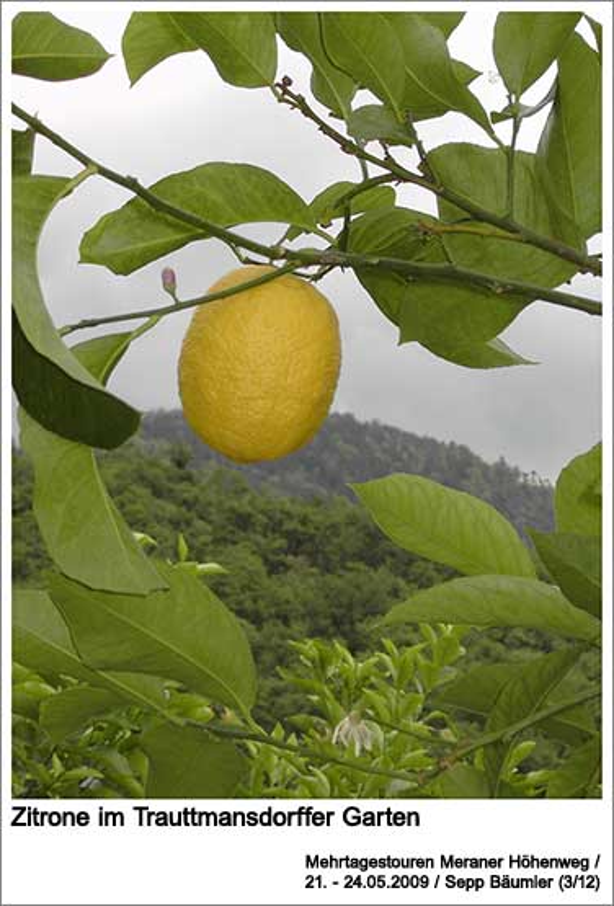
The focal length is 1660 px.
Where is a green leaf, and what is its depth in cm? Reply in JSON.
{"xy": [43, 343], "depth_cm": 56.4}
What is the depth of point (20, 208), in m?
0.614
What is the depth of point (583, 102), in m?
0.756
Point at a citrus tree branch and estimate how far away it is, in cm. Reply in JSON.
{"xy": [302, 257], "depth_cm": 71.7}
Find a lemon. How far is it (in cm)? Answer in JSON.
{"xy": [260, 366], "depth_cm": 73.6}
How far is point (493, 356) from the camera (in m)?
0.807
